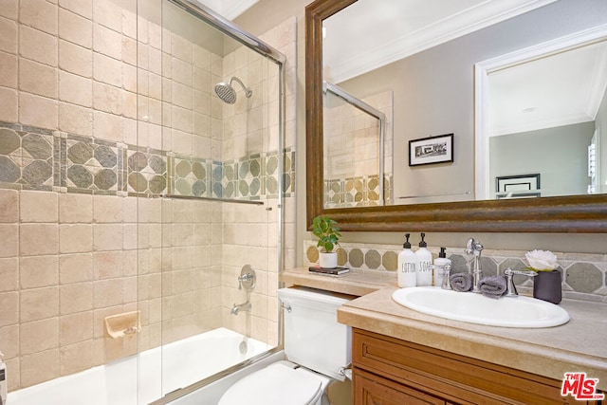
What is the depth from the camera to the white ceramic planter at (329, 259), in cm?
158.5
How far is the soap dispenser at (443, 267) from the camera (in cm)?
125.6
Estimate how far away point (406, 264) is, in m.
1.254
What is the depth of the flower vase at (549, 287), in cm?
102.0
